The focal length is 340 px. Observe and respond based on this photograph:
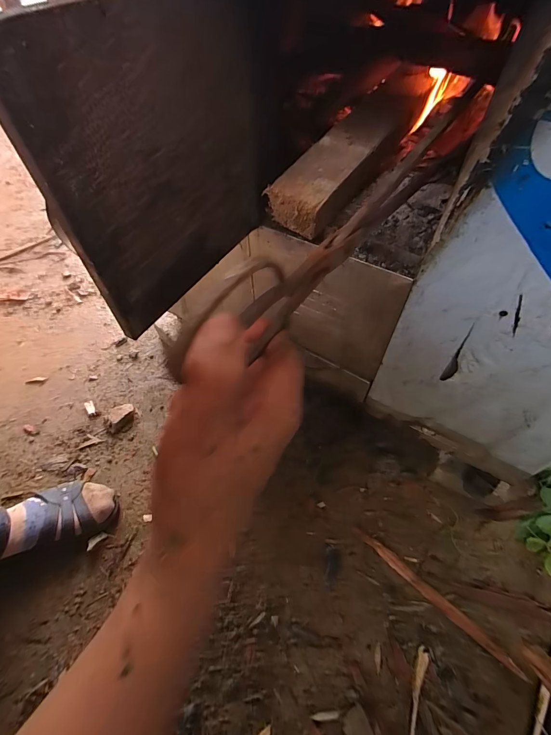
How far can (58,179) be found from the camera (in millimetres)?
186

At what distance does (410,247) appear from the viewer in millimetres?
330

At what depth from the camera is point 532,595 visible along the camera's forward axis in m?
0.470

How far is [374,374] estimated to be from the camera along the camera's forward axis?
18.23 inches

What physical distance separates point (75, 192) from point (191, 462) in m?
0.172

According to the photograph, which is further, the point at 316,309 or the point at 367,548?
the point at 367,548

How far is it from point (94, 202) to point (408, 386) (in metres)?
0.389

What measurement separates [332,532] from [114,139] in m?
0.551

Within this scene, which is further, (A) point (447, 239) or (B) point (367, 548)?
(B) point (367, 548)

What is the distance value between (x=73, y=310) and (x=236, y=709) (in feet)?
2.733

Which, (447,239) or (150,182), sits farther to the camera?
(447,239)

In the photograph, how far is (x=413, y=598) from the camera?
1.574 feet

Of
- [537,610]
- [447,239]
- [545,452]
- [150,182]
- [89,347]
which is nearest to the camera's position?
[150,182]

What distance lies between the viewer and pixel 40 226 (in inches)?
42.42

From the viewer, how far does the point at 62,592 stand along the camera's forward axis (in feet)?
1.635

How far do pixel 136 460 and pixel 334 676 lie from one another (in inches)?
17.24

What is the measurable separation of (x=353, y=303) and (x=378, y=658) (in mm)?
463

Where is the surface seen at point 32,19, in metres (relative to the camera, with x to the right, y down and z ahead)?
(-0.106, -0.151, 0.147)

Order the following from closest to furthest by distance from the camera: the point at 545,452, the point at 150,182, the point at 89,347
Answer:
the point at 150,182 → the point at 545,452 → the point at 89,347

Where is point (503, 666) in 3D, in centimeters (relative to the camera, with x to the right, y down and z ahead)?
(29.0, 38.2, 43.1)

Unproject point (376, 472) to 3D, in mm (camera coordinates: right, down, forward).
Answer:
(173, 180, 577)

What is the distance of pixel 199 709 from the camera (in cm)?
42.2

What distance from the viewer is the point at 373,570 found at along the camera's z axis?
0.505 metres
